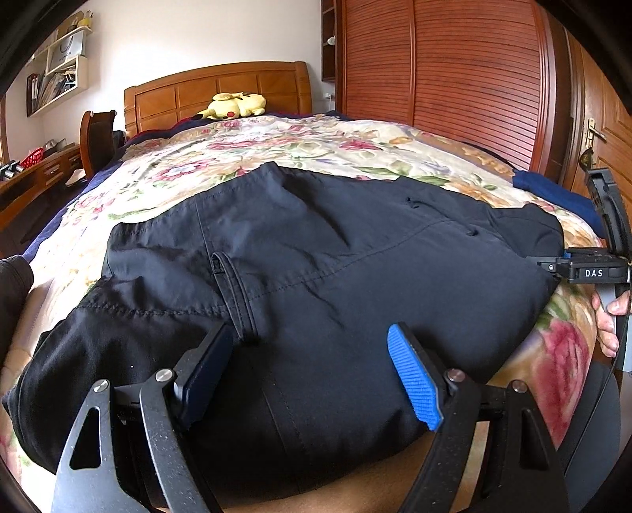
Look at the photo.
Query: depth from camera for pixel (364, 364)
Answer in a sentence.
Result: From the lens, pixel (364, 364) is about 0.110 metres away.
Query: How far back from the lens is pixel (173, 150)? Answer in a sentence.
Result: In this image, the depth of pixel (173, 150) is roughly 0.830 metres.
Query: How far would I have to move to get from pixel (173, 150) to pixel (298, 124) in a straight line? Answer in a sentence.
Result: distance from pixel (173, 150) to pixel (298, 124) is roughly 0.739 metres
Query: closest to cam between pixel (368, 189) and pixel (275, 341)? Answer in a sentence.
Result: In the depth comparison of pixel (368, 189) and pixel (275, 341), the closer one is pixel (275, 341).
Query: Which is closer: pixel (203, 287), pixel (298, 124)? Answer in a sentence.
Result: Of pixel (203, 287) and pixel (298, 124), the one in front from the camera's view is pixel (203, 287).
